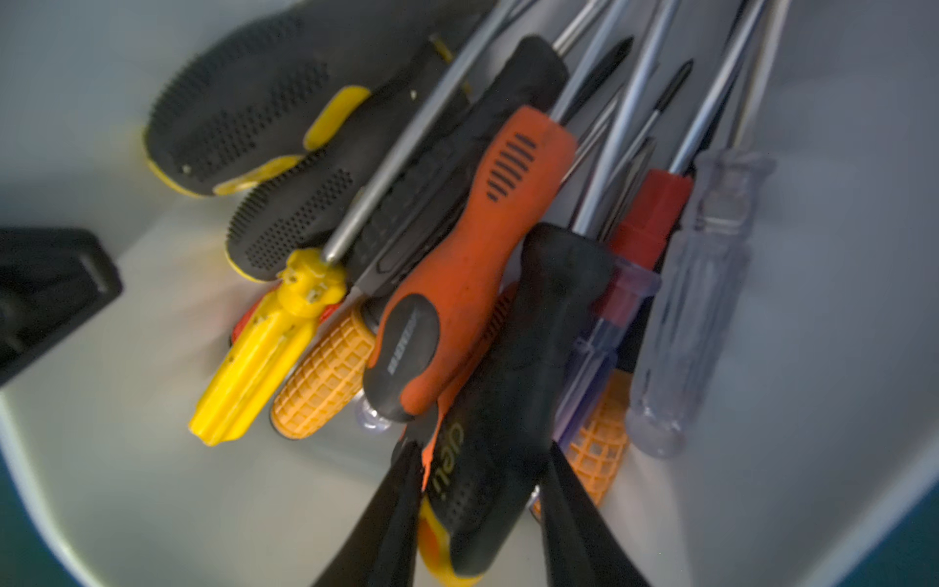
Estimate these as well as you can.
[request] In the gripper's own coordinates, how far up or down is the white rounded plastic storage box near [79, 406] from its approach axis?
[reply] up 0.7 inches
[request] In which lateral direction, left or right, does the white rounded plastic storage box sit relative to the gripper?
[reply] left
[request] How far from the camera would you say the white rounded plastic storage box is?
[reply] 3.7 inches
